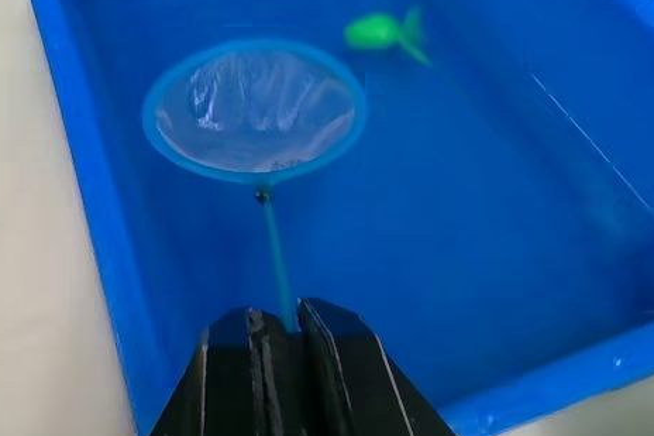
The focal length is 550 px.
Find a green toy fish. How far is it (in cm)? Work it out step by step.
Position in the image: (375, 31)
Endpoints: (350, 46), (424, 36)
Size in the image = sqrt((424 - 350)^2 + (46 - 36)^2) = 75 px
Physical size: about 3.5 cm
Distance from the camera = focal length * physical size / size in the image = 550 * 3.5 / 75 = 25.7 cm
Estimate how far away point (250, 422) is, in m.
0.06
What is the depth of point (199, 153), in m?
0.18
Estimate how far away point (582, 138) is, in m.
0.21
